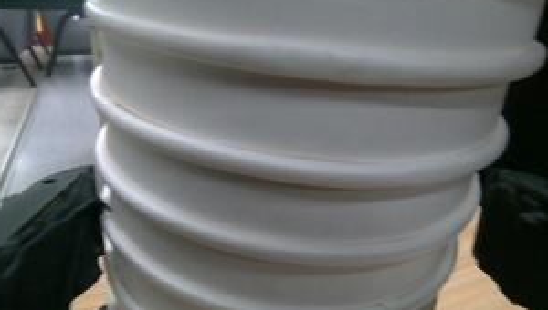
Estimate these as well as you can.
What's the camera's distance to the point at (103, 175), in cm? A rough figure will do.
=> Roughly 7 centimeters
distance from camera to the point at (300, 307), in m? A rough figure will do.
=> Roughly 0.06 meters
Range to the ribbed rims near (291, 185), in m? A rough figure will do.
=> Roughly 0.06 meters
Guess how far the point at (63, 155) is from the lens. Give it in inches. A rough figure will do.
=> Roughly 75 inches
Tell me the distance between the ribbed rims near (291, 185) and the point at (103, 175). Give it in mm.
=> Roughly 37 millimeters
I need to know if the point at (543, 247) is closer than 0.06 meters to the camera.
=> No
